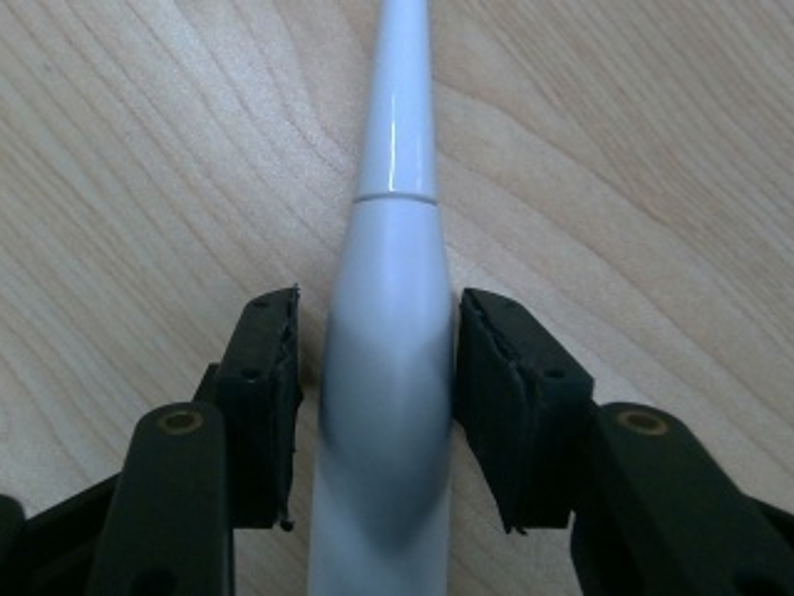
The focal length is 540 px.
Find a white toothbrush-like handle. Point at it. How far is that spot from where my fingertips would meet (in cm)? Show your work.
Where the fingertips would meet: at (376, 329), depth: about 11.2 cm
White toothbrush-like handle: at (398, 187), depth: about 8.3 cm
Ahead = object depth - fingertip depth = 8.3 - 11.2 = -2.9 cm
Right of the fingertips: about 0.1 cm
Down from the fingertips: about -2.3 cm
Total distance = sqrt(ahead^2 + right^2 + down^2) = sqrt((-2.9)^2 + 0.1^2 + (-2.3)^2) = 3.7 cm
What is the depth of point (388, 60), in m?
0.086
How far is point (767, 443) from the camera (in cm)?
10.9
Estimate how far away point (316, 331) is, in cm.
10.9
